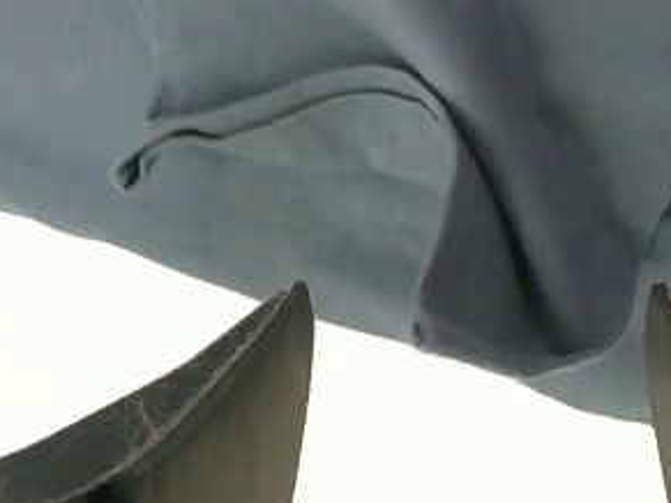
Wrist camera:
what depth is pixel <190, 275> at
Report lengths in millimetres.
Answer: 337 millimetres
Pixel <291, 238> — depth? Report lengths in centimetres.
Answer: 31 centimetres
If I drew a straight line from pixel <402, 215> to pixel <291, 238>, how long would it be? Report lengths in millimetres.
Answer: 45 millimetres
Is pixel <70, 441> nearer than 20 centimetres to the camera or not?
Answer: yes
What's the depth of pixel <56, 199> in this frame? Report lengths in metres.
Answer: 0.37 metres
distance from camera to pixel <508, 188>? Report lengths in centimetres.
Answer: 23 centimetres
